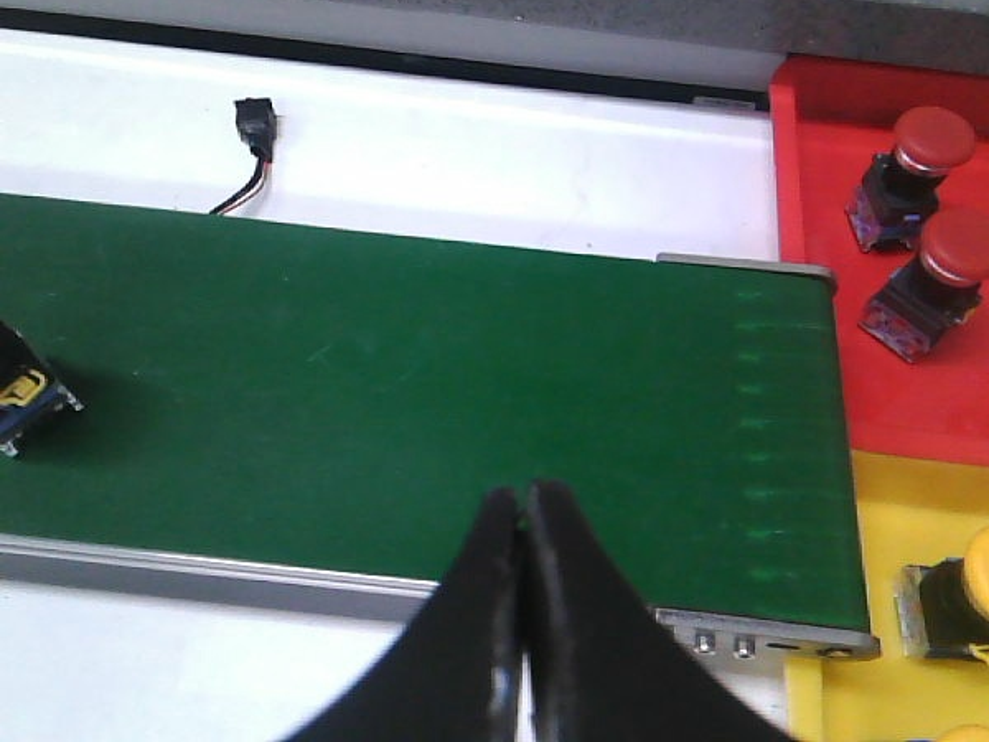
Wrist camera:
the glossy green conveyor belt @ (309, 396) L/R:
left
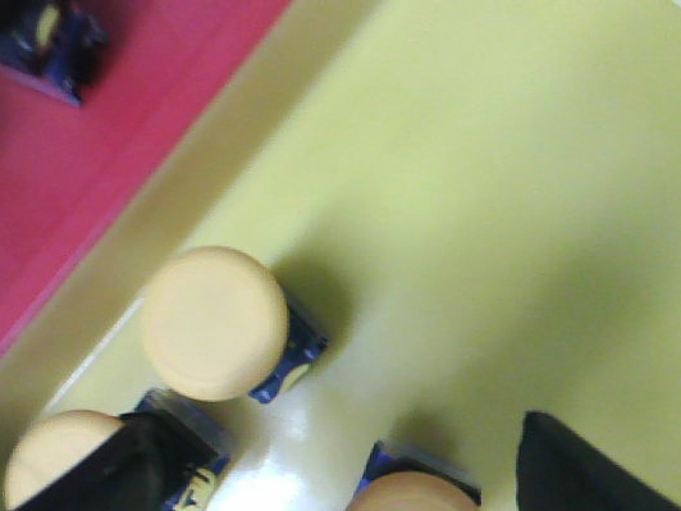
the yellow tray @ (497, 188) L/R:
right
